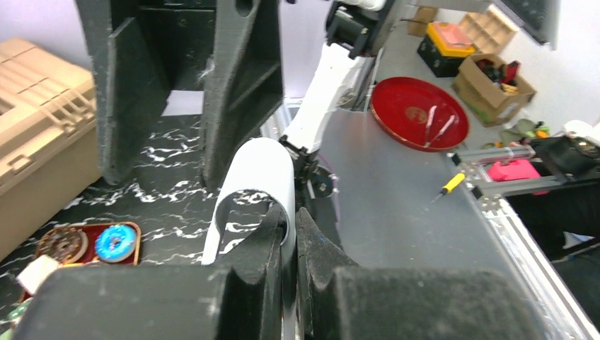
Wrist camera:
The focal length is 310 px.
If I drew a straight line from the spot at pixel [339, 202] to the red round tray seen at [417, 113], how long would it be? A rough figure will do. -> ~42 cm
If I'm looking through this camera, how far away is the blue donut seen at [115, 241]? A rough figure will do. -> ~56 cm
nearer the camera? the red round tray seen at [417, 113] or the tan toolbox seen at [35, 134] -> The tan toolbox
